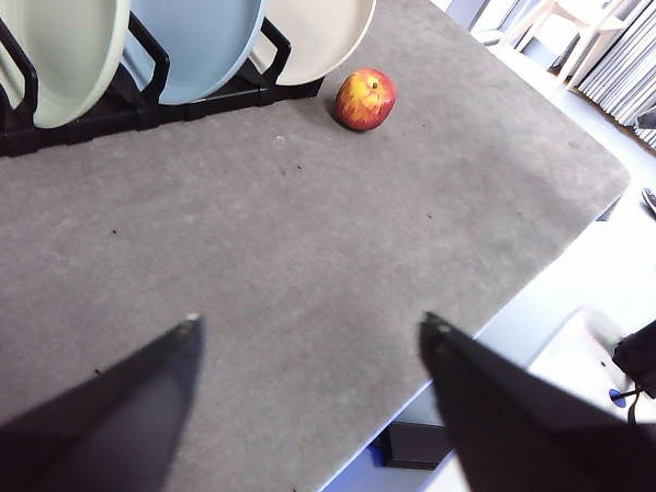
**Should you shift left or right to be lined up with the green plate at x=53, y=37?**
Left

**How far is it, along the gripper's heading, from the fingertips to the green plate?**
About 36.5 cm

